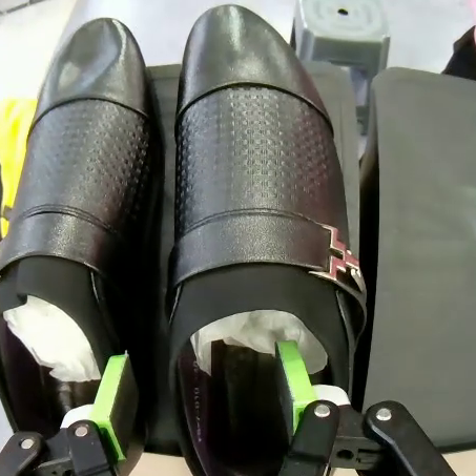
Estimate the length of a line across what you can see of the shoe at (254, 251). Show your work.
Real size ≈ 6.9 cm
Edges: (174, 248), (351, 256)
Size in pixels = √((351 − 174)² + (256 − 248)²) = 177 px
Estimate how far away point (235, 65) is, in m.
0.178
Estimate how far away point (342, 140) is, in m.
0.206
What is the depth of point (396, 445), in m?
0.081
